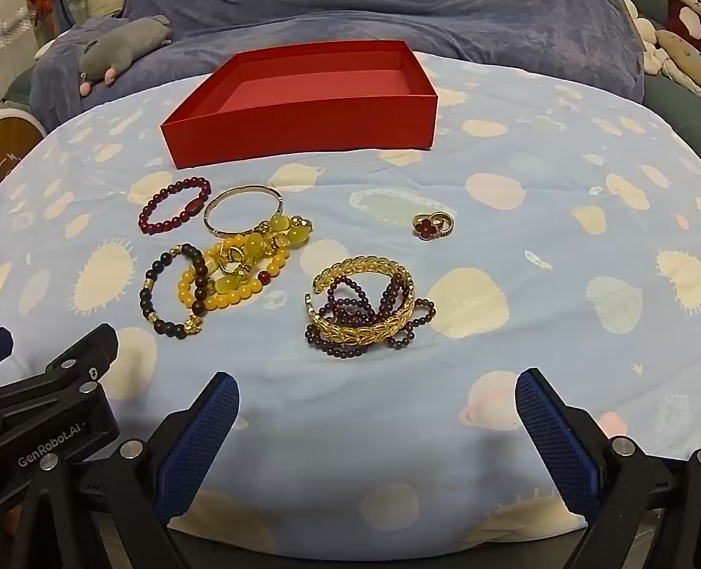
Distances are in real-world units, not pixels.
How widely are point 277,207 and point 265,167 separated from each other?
56 millimetres

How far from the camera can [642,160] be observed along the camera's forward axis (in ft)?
0.919

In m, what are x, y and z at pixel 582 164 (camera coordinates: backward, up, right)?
(-0.264, 0.117, 0.222)

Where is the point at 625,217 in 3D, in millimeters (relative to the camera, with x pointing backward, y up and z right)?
(-217, 56, 229)

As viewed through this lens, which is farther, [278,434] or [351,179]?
[351,179]

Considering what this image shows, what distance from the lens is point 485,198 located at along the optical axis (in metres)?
0.233

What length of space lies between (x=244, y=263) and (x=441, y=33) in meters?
0.972

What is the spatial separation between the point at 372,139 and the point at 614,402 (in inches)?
10.19

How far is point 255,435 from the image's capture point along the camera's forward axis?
0.143 meters

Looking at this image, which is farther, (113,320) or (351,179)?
(351,179)

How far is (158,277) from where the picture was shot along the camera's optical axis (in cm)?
20.7

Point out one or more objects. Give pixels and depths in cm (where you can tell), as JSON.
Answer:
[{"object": "red plush monkey", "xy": [690, 9]}, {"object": "blue planet-print sheet", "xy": [570, 239], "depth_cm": 20.4}, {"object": "empty red box", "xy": [309, 126], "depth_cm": 26.0}, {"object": "dark red bead bracelet", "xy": [174, 205]}, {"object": "thin metal bangle", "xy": [243, 211]}, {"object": "red flower ring", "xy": [431, 224]}]

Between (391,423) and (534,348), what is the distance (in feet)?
0.274

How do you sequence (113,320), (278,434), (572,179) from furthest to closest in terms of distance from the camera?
(572,179)
(113,320)
(278,434)

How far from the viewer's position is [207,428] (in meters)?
0.089

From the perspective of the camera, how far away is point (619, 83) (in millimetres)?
724

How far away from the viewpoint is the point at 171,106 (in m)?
0.410

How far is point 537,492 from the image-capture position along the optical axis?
0.114 metres
